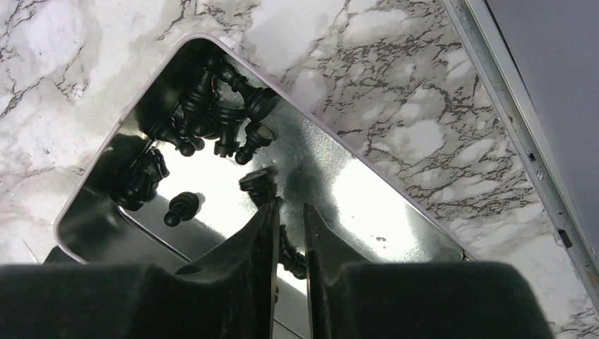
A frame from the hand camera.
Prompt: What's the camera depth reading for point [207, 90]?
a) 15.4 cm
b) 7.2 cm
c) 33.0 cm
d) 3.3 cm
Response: a

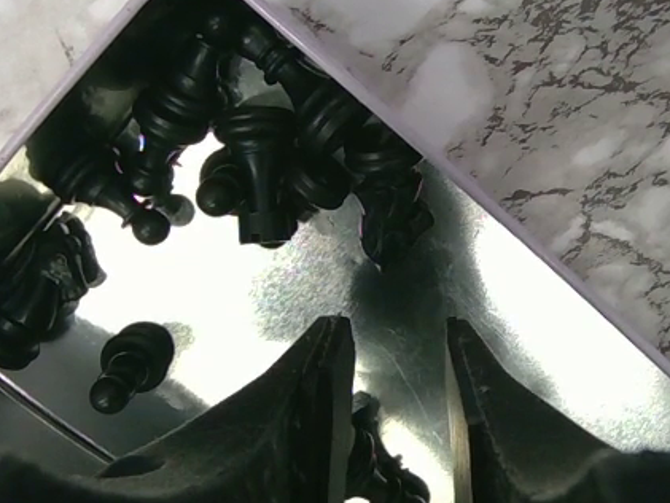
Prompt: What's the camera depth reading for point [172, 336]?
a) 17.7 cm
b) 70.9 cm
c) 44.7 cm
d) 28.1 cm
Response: a

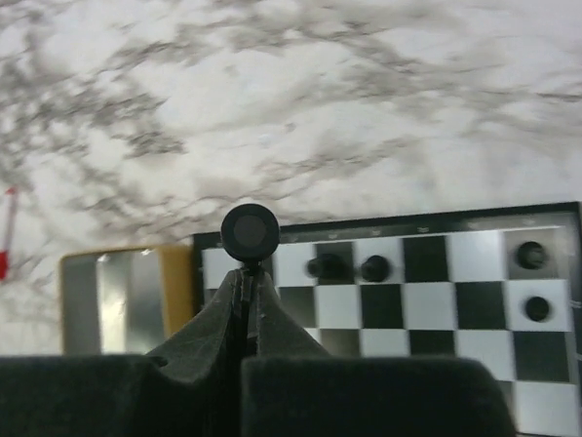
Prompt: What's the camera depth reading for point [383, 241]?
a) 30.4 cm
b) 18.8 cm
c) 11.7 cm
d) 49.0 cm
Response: a

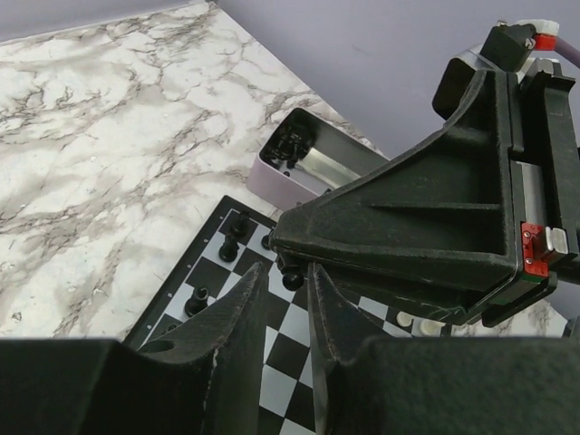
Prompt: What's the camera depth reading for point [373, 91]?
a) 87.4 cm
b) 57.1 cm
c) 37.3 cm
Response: b

